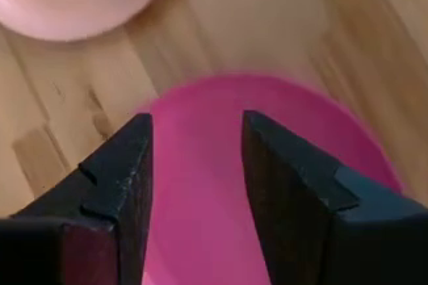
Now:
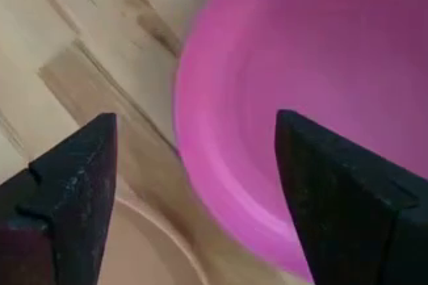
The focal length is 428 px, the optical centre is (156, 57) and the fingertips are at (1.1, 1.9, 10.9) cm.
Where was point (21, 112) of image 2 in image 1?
out of view
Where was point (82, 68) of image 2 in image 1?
[44, 147]
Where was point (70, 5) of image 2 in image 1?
[47, 100]
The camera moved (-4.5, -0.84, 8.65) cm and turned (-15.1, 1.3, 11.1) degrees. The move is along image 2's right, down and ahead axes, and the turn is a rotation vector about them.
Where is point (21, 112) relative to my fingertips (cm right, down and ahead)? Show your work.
Same point in image 1: out of view, so can't triangulate
Depth by eye ≈ 28.3 cm
Right of the camera = (x − centre x) × depth / focal length = (21 − 156) × 28.3 / 428 = -8.9 cm
Down from the camera = (y − centre y) × depth / focal length = (112 − 57) × 28.3 / 428 = 3.6 cm
Offset = (right, down, depth) − fingertips = (-8.9, 3.6, 28.3) − (1.1, 1.9, 10.9) = (-10.0, 1.7, 17.4) cm
Is that point where the fingertips would close? no
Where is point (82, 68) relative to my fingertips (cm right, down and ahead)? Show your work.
Same point in image 1: (44, 147)
Lens distortion: small
With the camera's turn undone = (44, 147) rotated by (15.1, -1.3, -11.1) degrees = (45, 54)
Shift in x = 45 − 82 = -37 px
Pixels from centre = 45 − 156 = -111 px
Depth = (focal length × move right − pixels from centre × move ahead) / shift = (428 × (-4.5) − (-111) × 8.65) / (-37) = (-1926 − (-960.15)) / (-37) = -965.85 / (-37) = 26.1 cm
Right of the camera = (x − centre x) × depth / focal length = (82 − 156) × 26.1 / 428 = -4.5 cm
Down from the camera = (y − centre y) × depth / focal length = (68 − 57) × 26.1 / 428 = 0.7 cm
Offset = (right, down, depth) − fingertips = (-4.5, 0.7, 26.1) − (1.1, 1.9, 10.9) = (-5.6, -1.2, 15.2) cm
Is that point where the fingertips would close? no
